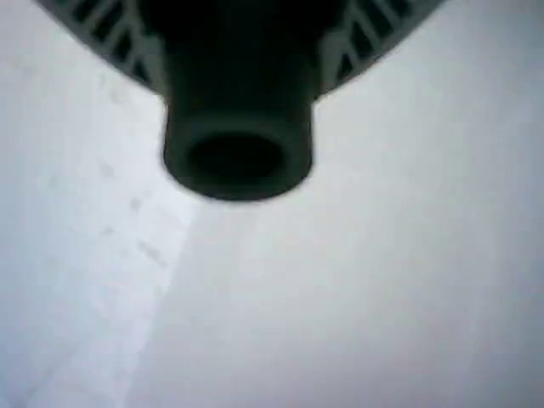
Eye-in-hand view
Question: Less than 10 centimetres from the camera: is that where the spot at x=354, y=263 is?
Answer: No.

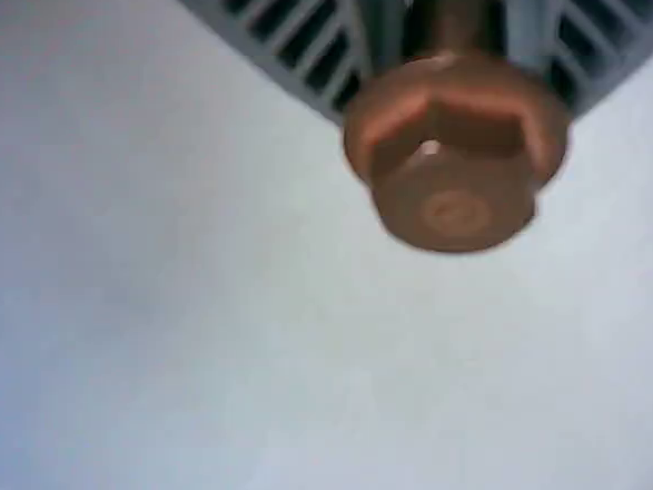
Question: Less than 70 centimetres from the camera: is that where the spot at x=87, y=310 is?
Answer: Yes.

